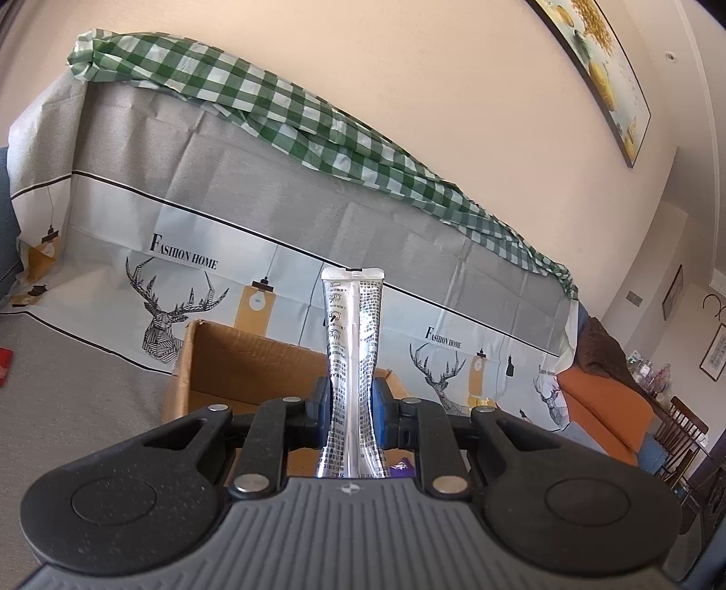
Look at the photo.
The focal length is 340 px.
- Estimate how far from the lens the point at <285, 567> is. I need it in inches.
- 1.5 inches.
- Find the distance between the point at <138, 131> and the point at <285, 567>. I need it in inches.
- 23.0 inches.
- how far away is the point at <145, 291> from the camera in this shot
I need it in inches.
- 19.3 inches.
